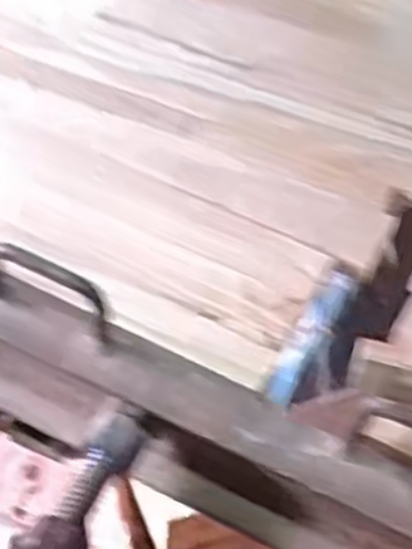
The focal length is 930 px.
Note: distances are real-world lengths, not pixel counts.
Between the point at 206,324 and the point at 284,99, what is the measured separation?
30.0 centimetres

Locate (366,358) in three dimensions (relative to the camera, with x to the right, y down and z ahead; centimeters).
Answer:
(13.1, 7.0, 76.5)

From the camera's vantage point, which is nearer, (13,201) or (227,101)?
(13,201)

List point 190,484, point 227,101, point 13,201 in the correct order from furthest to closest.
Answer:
point 227,101, point 13,201, point 190,484

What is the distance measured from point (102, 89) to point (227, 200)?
7.86 inches

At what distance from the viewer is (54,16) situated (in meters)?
1.073

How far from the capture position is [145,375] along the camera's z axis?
740mm

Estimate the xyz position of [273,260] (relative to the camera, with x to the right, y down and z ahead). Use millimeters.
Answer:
(64, -12, 895)

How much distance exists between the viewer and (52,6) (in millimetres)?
1082

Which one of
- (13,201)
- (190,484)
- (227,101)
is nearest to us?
(190,484)

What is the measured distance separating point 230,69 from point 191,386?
43.9 centimetres

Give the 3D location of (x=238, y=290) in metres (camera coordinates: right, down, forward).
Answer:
(0.029, 0.016, 0.869)

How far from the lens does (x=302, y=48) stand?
1.087m

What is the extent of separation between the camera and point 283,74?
104.3 cm

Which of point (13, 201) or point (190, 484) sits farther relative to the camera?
point (13, 201)

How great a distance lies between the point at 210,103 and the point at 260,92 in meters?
0.058

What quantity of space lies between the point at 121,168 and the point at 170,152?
54 millimetres

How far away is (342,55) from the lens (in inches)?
41.97

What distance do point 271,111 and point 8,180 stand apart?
0.952 ft

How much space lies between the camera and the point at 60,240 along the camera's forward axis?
88.8 centimetres

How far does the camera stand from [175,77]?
1.022m

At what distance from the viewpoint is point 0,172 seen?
916mm
